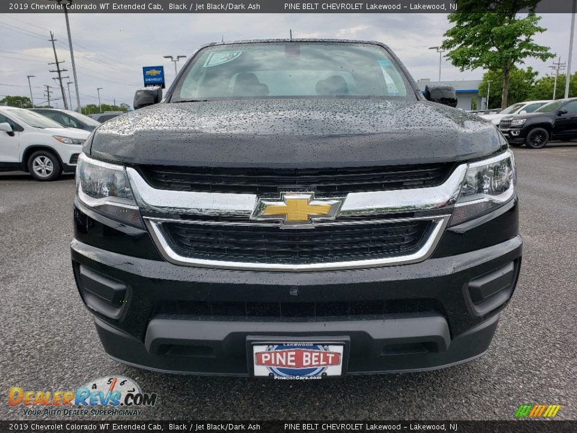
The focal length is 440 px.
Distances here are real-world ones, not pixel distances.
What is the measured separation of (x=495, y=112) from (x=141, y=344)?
2773cm

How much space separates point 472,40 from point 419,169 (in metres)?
26.7

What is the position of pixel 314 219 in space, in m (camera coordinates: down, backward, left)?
(0.01, -1.52, -0.09)

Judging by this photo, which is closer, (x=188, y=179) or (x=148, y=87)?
(x=188, y=179)

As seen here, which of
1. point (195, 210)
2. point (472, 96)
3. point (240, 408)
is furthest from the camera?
point (472, 96)

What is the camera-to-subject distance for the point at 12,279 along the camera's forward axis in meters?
3.49

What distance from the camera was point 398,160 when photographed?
1529 millimetres

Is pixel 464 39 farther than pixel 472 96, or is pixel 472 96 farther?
pixel 472 96

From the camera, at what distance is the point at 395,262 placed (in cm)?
156

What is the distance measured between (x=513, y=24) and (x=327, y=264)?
26.0 meters

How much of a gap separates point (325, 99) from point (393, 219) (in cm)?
106

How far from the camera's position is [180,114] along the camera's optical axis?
79.0 inches

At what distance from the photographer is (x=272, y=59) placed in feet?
9.78

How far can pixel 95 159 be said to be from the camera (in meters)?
1.73

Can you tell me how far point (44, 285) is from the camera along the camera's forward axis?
335 cm

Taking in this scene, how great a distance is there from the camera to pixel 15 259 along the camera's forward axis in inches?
157

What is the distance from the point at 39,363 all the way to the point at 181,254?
4.28 feet

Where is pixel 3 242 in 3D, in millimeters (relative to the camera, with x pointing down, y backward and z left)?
(264, -4570, 2945)

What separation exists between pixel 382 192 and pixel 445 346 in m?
0.61

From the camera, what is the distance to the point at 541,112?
47.0 ft

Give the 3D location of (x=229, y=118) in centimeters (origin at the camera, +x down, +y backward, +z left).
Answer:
(-41, -185, 25)

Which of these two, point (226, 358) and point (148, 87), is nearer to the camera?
point (226, 358)

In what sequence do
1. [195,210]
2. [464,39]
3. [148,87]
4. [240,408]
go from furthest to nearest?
[464,39], [148,87], [240,408], [195,210]
